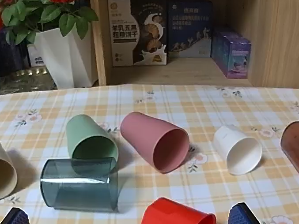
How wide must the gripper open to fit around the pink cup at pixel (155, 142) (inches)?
Around 2.5 inches, I'd say.
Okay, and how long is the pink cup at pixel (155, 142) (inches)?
Maybe 4.7 inches.
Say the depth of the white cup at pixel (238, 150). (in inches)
16.0 inches.
